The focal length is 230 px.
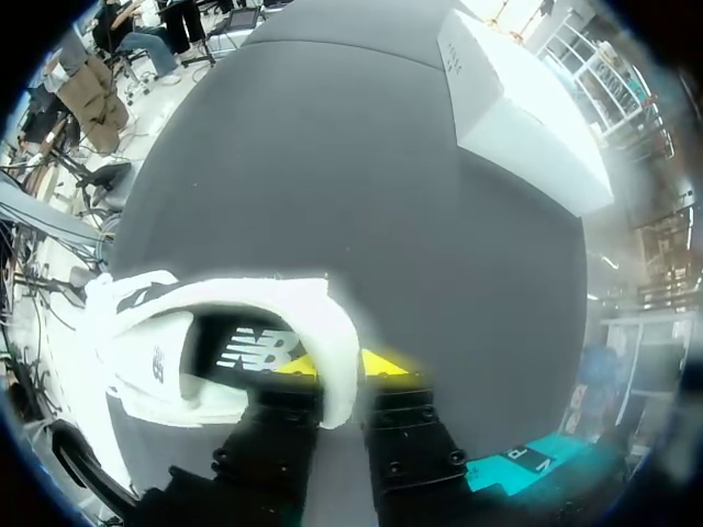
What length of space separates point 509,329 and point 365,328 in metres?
0.17

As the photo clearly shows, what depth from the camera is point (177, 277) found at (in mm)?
180

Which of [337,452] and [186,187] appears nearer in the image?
[337,452]

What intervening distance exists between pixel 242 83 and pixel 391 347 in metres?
0.37

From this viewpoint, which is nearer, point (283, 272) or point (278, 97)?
point (283, 272)

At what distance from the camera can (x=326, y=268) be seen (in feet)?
0.64

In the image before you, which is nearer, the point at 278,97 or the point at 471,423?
the point at 471,423

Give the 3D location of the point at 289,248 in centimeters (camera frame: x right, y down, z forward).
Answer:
(-4.7, -1.5, 19.4)

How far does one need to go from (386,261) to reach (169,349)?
17.4 centimetres

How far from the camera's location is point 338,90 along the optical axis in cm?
22.9

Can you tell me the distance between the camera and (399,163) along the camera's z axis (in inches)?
8.55

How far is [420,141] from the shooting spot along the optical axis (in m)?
0.23

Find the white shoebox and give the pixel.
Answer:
(528,110)

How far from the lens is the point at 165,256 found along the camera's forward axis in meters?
0.18

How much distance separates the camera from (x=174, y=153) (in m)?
0.20

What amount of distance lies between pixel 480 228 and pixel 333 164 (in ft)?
0.55

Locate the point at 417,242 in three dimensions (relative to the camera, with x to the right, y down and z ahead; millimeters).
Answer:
(68, -22, 205)

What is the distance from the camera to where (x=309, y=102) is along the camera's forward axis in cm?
22.2
